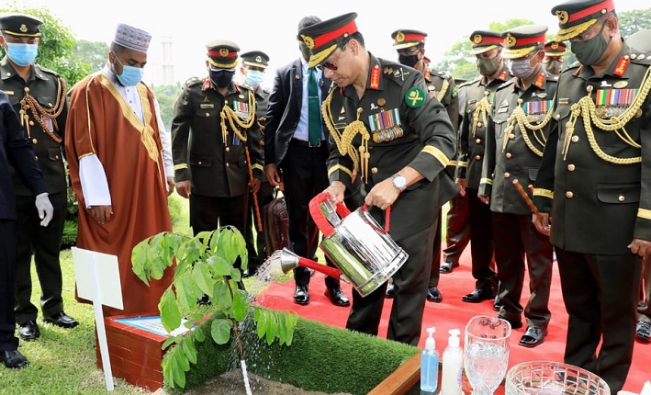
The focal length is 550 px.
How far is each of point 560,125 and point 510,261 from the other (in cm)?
119

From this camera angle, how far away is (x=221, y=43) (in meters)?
3.82

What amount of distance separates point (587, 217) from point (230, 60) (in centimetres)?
263

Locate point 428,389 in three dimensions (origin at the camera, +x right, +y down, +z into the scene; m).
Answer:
(0.30, 0.56, 1.57)

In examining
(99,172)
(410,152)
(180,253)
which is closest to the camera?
(180,253)

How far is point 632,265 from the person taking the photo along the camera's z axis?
223 centimetres

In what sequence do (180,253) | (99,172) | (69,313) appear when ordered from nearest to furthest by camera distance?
(180,253), (99,172), (69,313)

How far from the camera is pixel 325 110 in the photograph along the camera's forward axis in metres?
2.63

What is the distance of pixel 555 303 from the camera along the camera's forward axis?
3.87 m

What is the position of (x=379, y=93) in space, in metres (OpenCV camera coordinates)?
(0.24, -0.46, 2.43)

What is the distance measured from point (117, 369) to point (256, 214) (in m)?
2.07

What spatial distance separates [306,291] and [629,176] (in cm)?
240

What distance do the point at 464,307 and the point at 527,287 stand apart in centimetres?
80

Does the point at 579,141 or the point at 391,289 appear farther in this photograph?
the point at 391,289

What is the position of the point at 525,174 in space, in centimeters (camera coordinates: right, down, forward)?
(115, -13, 314)

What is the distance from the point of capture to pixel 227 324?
2187 mm

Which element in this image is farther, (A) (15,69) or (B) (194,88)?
(B) (194,88)

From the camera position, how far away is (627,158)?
2.14 metres

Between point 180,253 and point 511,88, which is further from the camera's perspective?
point 511,88

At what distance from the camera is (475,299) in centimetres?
389

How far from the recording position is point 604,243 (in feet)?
7.29

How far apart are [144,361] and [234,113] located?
2.01 m

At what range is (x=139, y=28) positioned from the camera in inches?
117
